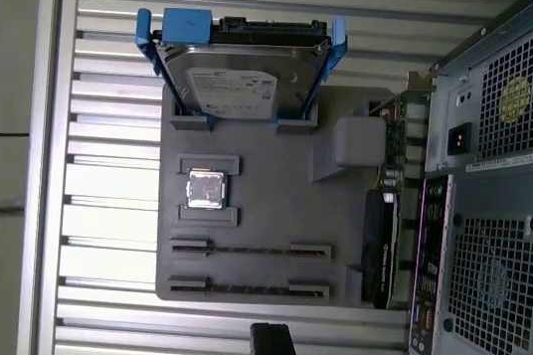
Pushing the hard drive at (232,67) to the square processor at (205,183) moves it, in depth from the camera, farther
Considering only the image's vertical axis, the way the square processor lies from the hard drive is down.
